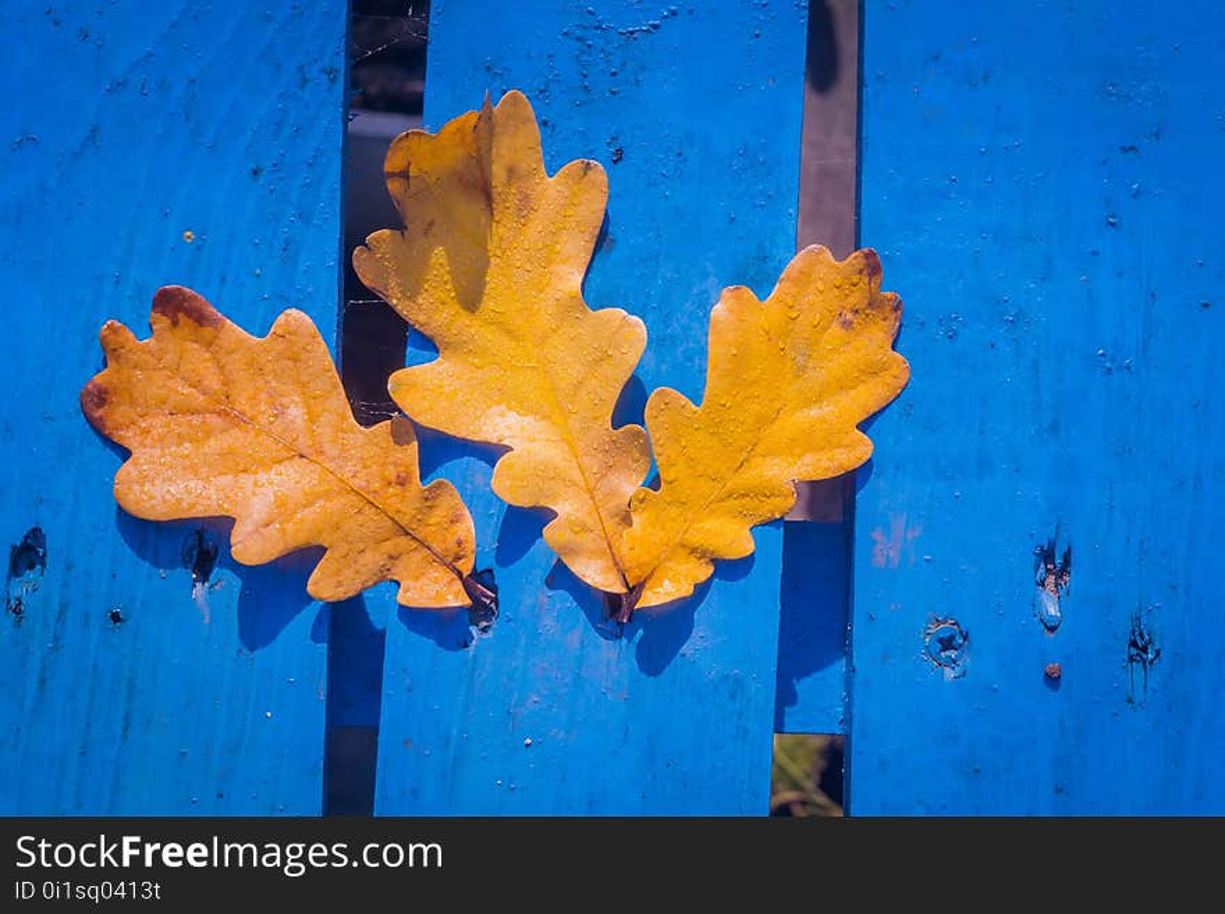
### Looking at the yellow oak leaf near x=512, y=322, how wide is it? Reply in plain English.
About 4.9 centimeters, judging by the image.

### Can u tell how long the yellow oak leaf near x=512, y=322 is
Reply in plain English.
I'd put the yellow oak leaf near x=512, y=322 at 10.2 centimeters.

